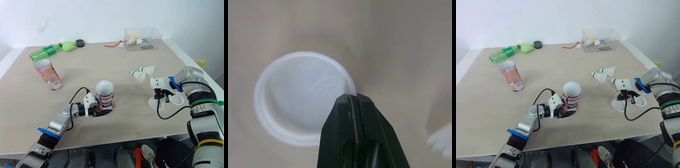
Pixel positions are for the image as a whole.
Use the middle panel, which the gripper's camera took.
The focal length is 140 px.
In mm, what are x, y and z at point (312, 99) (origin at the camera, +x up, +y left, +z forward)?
(-11, 22, 109)

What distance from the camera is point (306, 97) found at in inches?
4.26

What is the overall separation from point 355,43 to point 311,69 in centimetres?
3.9

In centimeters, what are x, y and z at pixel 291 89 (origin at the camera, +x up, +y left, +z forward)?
(-0.3, 3.8, 10.5)

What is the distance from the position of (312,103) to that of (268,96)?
33mm

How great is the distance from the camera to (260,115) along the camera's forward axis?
0.339 feet

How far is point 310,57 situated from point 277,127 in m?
0.06

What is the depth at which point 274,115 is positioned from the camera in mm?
102

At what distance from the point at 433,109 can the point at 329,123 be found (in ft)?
0.33

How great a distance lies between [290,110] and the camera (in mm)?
106

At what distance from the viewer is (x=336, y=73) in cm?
9.9

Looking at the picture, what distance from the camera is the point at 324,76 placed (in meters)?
0.10

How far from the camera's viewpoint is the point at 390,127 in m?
0.07

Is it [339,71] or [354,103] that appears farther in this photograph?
[339,71]

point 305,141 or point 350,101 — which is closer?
point 350,101

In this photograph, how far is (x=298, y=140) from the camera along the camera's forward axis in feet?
0.34
